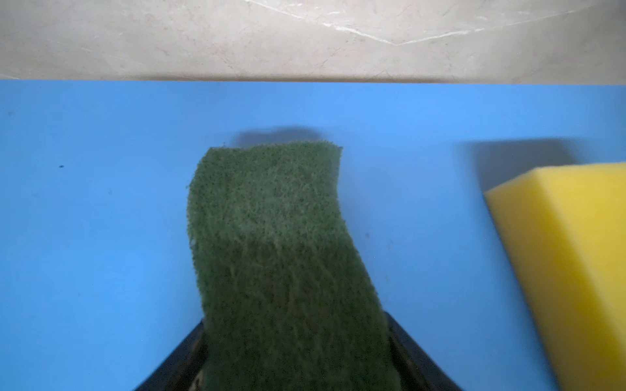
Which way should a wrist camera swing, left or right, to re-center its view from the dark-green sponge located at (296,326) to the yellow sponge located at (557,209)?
right

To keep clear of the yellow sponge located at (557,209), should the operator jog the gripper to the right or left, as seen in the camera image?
left

